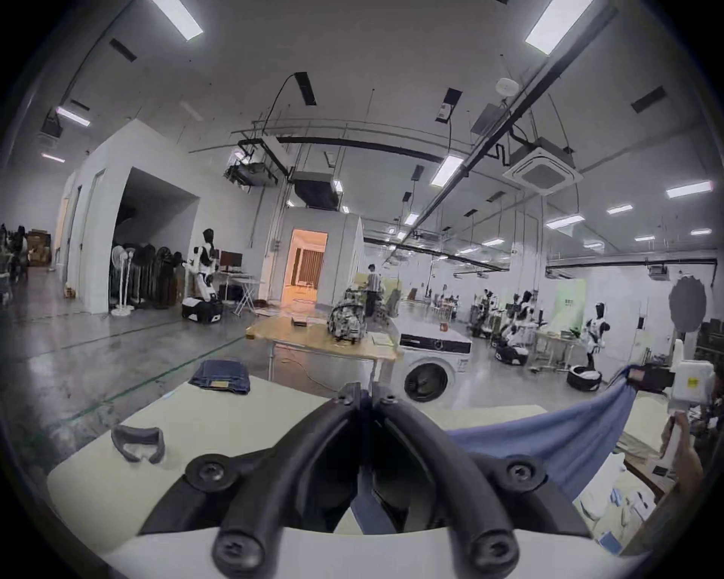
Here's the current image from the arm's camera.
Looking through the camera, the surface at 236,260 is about 496.8 centimeters away.
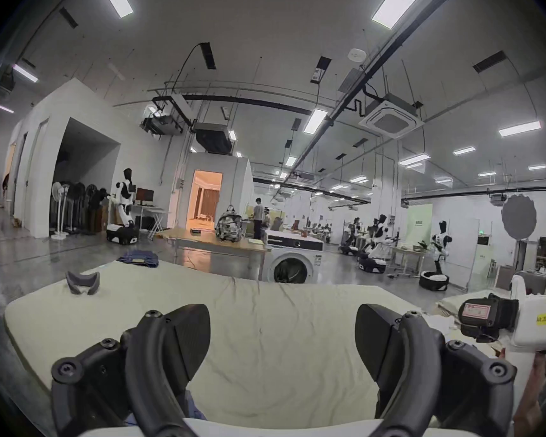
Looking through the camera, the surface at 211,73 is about 436.3 centimeters away.
